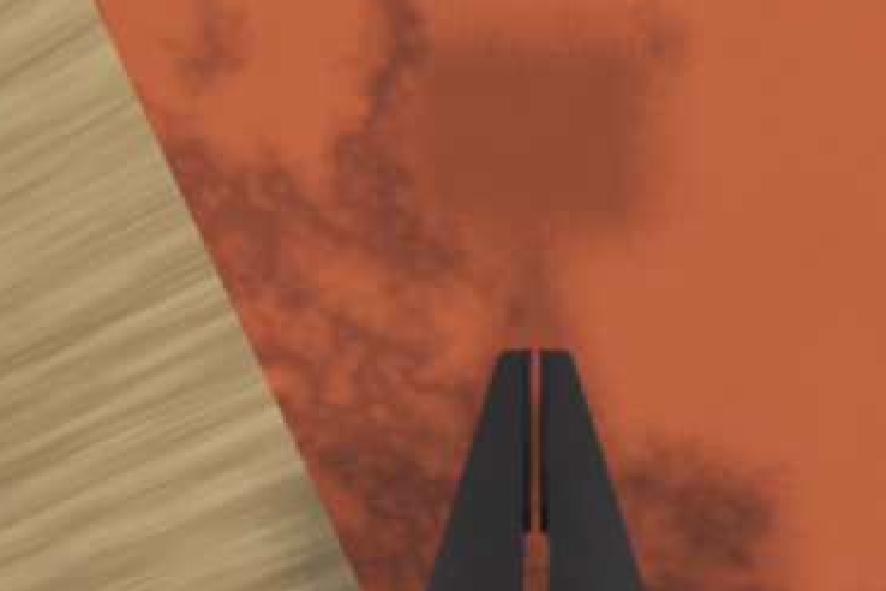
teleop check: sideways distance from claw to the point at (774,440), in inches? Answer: Right: 2.4 in.
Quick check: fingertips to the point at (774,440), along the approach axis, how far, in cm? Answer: 7.4 cm.
